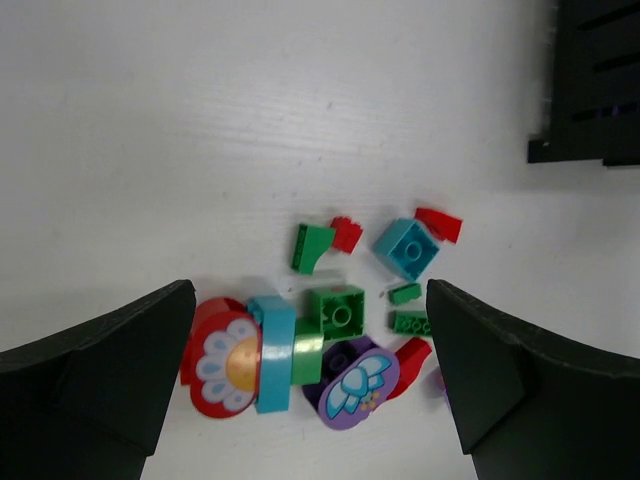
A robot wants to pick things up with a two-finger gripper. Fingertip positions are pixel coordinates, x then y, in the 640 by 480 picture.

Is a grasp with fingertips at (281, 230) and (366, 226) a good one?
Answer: Yes

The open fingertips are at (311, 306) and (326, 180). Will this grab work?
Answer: No

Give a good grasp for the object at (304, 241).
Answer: [[318, 204], [326, 270]]

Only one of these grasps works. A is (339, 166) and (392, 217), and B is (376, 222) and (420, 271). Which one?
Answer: B

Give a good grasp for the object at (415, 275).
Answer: [[372, 200], [419, 294]]

